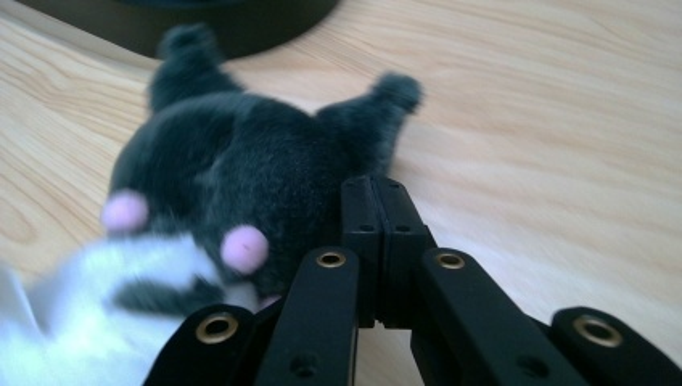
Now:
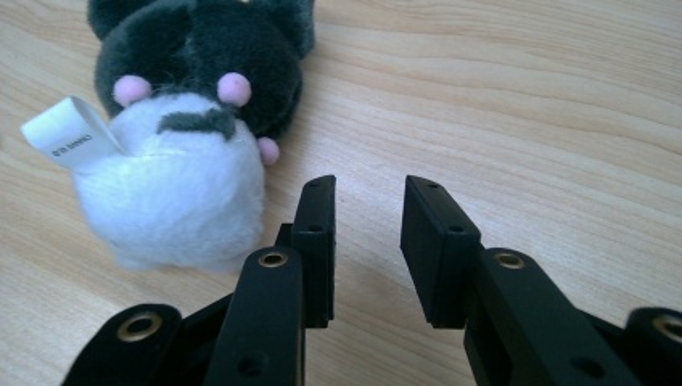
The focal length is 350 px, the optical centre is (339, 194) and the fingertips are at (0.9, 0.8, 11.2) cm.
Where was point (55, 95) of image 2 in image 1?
[48, 175]
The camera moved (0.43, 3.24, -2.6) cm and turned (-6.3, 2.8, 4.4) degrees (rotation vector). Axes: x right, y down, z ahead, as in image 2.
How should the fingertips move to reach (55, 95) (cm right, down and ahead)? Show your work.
Same point in image 1: (48, 175)
Lens distortion: small
With the camera's turn undone = (48, 175) rotated by (6.3, -2.8, -4.4) degrees = (13, 159)
Disparity in y = 159 - 95 = 64 px
Pixels from centre = 159 - 194 = -35 px
Depth = (focal length * move down - pixels from centre * move ahead) / disparity = (350 * 3.24 - (-35) * (-2.6)) / 64 = (1134 - 91) / 64 = 1043 / 64 = 16.3 cm
Right of the camera ≈ -13.4 cm
Down from the camera ≈ -4.6 cm
From the fingertips = (right, down, depth) - fingertips = (-13.4, -4.6, 16.3) - (0.9, 0.8, 11.2) = (-14.3, -5.4, 5.1) cm
Would the fingertips close on that exact spot? no
